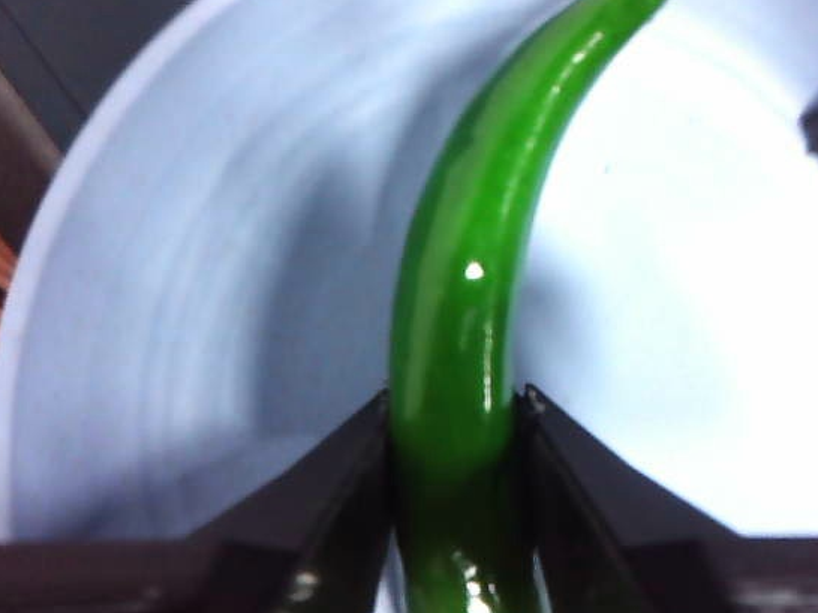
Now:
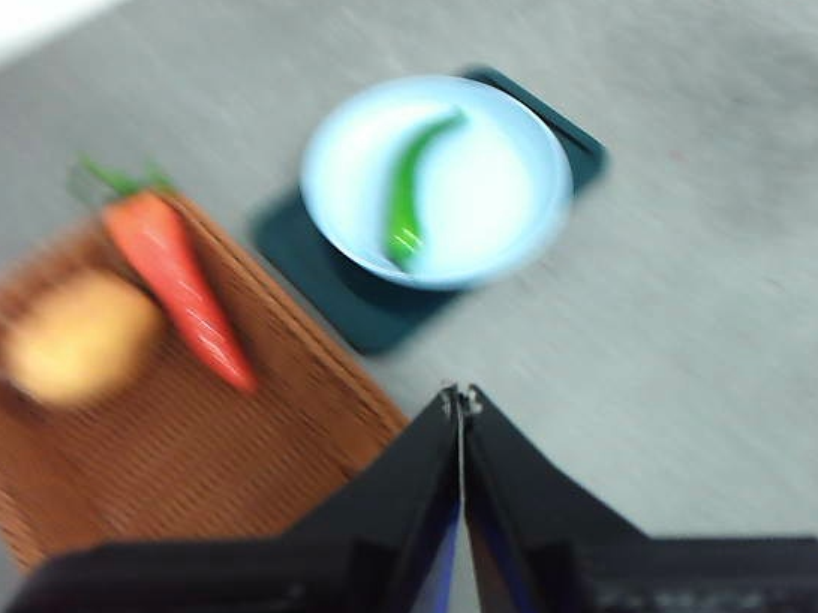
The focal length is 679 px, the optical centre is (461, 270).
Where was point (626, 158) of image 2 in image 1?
out of view
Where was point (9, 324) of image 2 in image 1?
out of view
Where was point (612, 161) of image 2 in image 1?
out of view
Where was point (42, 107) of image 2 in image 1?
out of view
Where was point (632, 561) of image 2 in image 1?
on the gripper
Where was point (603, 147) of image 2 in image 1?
out of view
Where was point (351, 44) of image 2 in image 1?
out of view
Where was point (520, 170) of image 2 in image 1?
out of view
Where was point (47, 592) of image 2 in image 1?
on the gripper
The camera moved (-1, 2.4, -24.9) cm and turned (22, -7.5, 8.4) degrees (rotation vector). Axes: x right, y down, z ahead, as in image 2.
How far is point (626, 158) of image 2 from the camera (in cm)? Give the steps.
Same point in image 1: out of view, so can't triangulate
Estimated depth: about 57.1 cm
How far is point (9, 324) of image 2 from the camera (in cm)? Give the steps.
Same point in image 1: out of view, so can't triangulate
Estimated depth: about 45.1 cm
